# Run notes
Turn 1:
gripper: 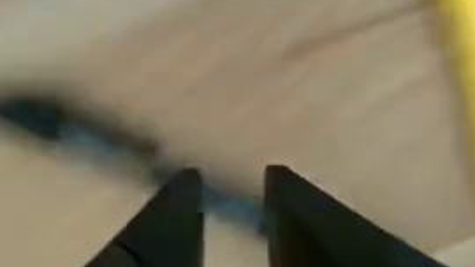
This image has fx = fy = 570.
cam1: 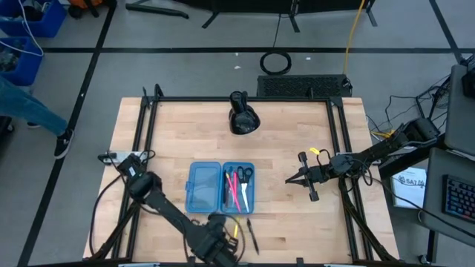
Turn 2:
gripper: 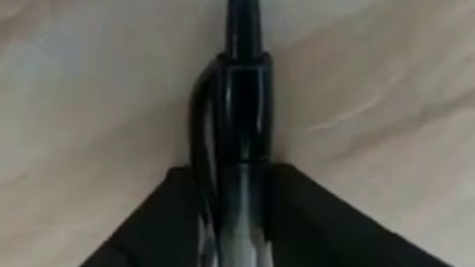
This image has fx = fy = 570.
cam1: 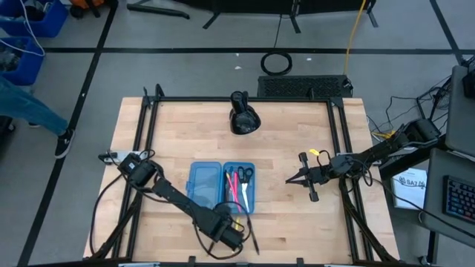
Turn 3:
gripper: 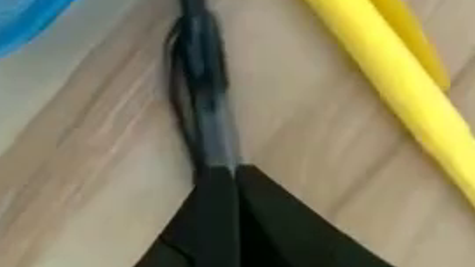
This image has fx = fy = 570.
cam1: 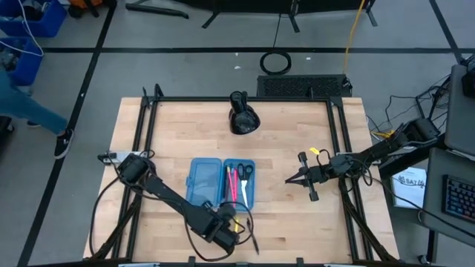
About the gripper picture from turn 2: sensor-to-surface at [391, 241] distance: 78 millimeters.
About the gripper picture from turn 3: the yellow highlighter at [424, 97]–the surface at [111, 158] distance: 74 millimeters.
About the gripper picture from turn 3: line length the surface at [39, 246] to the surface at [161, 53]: 55 millimeters.
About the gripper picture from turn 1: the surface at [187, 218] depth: 83 millimeters.
